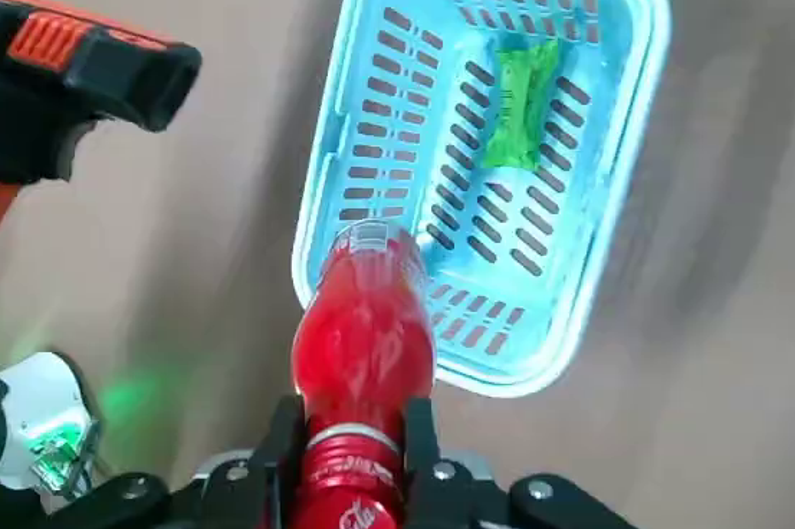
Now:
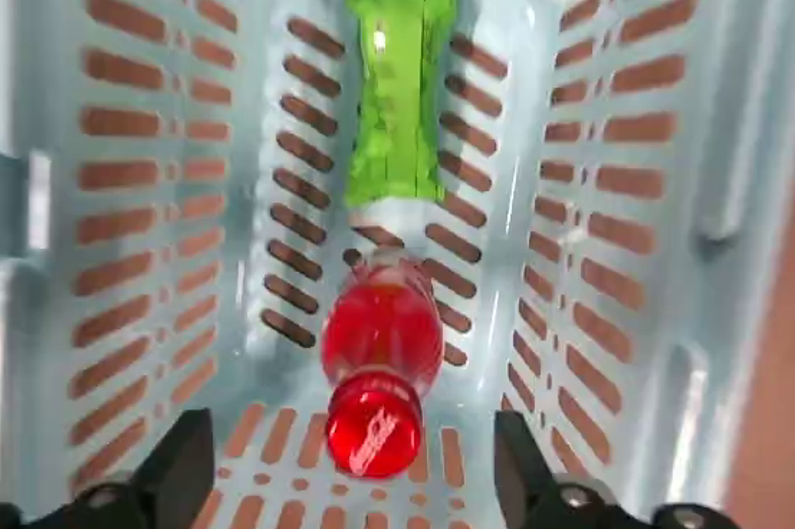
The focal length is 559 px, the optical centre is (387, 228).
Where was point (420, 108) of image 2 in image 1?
[524, 116]
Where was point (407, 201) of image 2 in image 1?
[517, 170]
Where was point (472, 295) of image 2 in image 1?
[550, 233]
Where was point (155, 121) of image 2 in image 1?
[390, 110]
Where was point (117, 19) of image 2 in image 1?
[382, 65]
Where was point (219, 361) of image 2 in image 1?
hidden
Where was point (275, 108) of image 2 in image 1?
[452, 110]
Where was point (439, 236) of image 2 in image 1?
[534, 194]
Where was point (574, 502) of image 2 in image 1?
on the gripper
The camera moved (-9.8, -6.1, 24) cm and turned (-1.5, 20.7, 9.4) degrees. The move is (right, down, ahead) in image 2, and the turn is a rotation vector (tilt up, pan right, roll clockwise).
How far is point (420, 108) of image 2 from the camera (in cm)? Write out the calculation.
In image 1: (524, 116)
Lens distortion: small
Without the rotation = (524, 116) rotated by (1.5, -20.7, -9.4) degrees = (299, 98)
Shift in x = 299 − 420 = -121 px
Pixels from centre = 299 − 387 = -88 px
Depth = (focal length × move right − pixels from centre × move ahead) / shift = (559 × (-9.8) − (-88) × 24) / (-121) = (-5478.2 − (-2112)) / (-121) = -3366.2 / (-121) = 27.8 cm
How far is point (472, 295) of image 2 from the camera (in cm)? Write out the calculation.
In image 1: (550, 233)
Lens distortion: small
Without the rotation = (550, 233) rotated by (1.5, -20.7, -9.4) degrees = (342, 209)
Shift in x = 342 − 472 = -130 px
Pixels from centre = 342 − 387 = -45 px
Depth = (focal length × move right − pixels from centre × move ahead) / shift = (559 × (-9.8) − (-45) × 24) / (-130) = (-5478.2 − (-1080)) / (-130) = -4398.2 / (-130) = 33.8 cm
